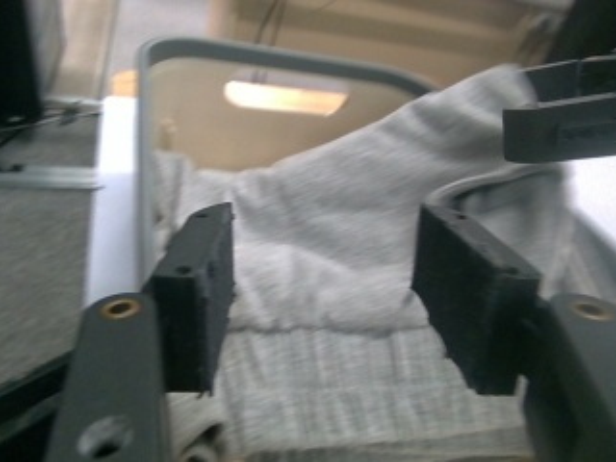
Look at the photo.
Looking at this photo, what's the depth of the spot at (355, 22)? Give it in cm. About 154.4 centimeters
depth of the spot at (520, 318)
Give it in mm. About 73 millimeters
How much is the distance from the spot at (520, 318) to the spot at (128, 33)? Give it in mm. About 2518 millimeters
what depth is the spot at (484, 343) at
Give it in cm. About 7.5 centimeters
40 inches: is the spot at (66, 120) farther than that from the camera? Yes
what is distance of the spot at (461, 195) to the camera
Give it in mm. About 214 millimeters
